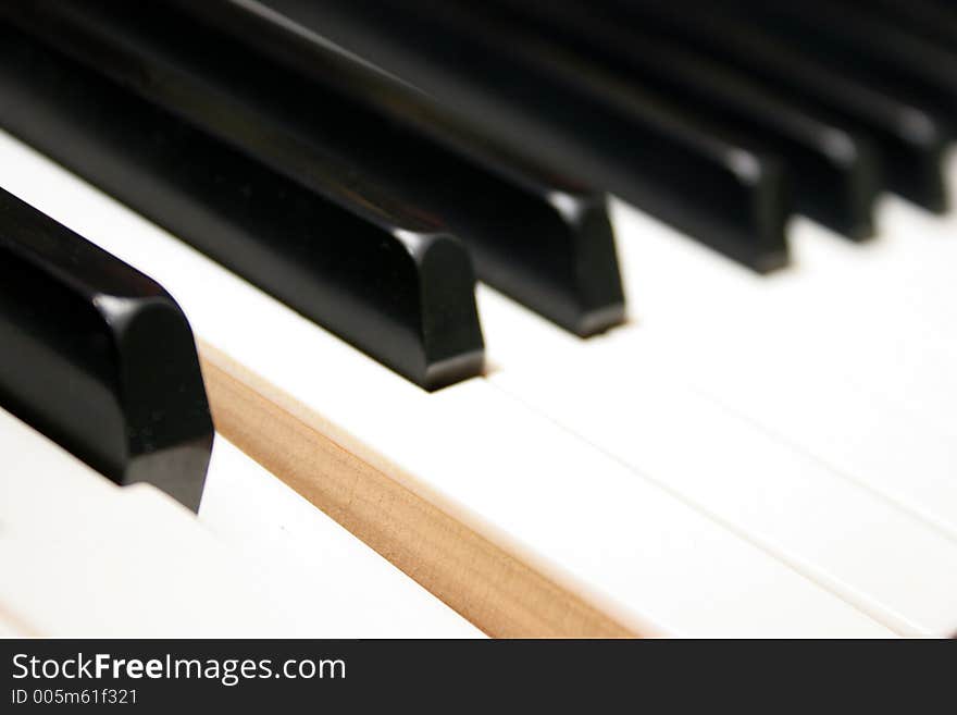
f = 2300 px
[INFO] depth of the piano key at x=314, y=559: 17 cm
